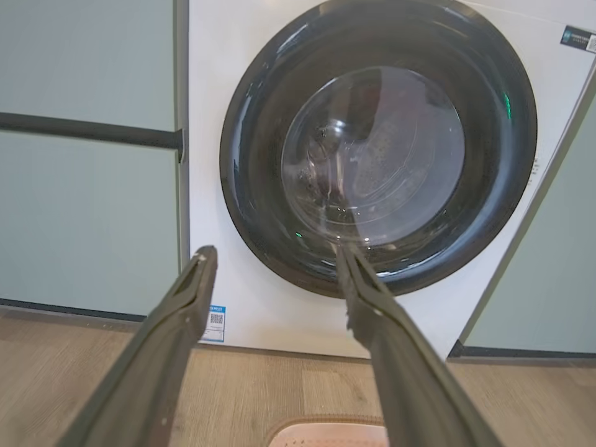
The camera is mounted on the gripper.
how far between pixel x=5, y=422 and pixel x=167, y=103
In millimetres, please. A rough figure will do. Digits only.
Answer:
649
Is pixel x=334, y=124 further back in the scene than pixel x=302, y=300?
Answer:
Nope.
Which has the larger distance to the camera, pixel x=9, y=248 or pixel x=142, y=127?
Answer:
pixel x=9, y=248
